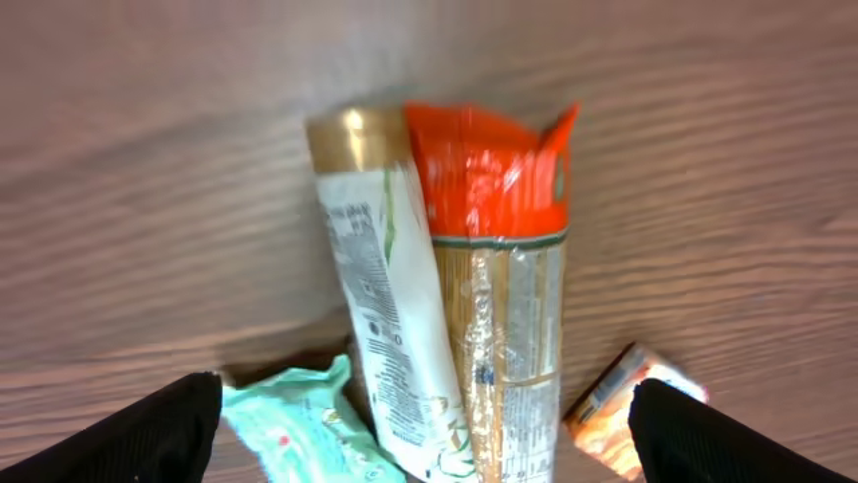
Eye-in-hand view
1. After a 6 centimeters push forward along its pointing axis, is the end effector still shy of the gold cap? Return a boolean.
True
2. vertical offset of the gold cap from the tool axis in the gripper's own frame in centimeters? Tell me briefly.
3.4 centimeters up relative to the gripper axis.
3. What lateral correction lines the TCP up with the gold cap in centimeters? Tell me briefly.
It comes to 2.9 centimeters left.
